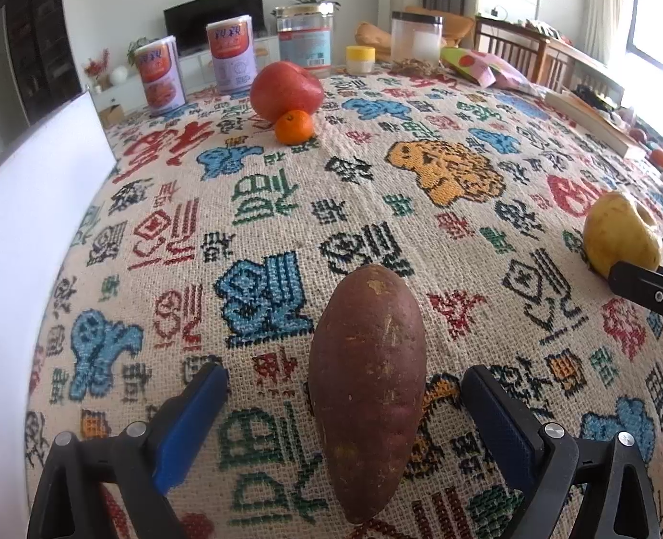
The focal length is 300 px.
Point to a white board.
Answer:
(18, 207)

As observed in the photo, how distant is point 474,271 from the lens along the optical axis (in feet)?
0.470

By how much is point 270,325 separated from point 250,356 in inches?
0.68

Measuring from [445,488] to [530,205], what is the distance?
0.640 ft

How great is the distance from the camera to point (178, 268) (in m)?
0.153

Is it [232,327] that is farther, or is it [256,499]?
[232,327]

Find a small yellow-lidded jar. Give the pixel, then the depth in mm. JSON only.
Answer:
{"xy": [360, 59], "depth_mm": 378}

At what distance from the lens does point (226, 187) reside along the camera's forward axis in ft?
0.656

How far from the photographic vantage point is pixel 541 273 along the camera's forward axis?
14.1 cm

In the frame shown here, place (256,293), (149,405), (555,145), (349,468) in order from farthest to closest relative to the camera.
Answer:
(555,145), (256,293), (149,405), (349,468)

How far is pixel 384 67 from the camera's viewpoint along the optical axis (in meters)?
0.445

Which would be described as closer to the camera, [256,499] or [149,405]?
[256,499]

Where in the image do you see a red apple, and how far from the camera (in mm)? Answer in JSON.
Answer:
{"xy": [287, 89], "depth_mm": 218}

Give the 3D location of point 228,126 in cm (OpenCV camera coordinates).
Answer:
(-11.1, -15.3, 27.8)

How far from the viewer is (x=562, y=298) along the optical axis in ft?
0.422

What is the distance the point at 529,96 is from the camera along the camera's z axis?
40.6 centimetres

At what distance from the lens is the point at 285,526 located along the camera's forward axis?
0.075 metres

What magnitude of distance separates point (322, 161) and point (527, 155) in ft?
0.669

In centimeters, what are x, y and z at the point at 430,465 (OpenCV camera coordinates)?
(3.6, 7.2, 8.8)

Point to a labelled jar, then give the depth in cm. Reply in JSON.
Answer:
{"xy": [303, 39], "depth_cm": 33.3}

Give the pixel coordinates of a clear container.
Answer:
(416, 34)

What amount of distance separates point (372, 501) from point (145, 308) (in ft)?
0.462

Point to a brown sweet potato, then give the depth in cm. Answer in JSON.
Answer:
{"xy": [369, 389], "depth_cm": 7.6}
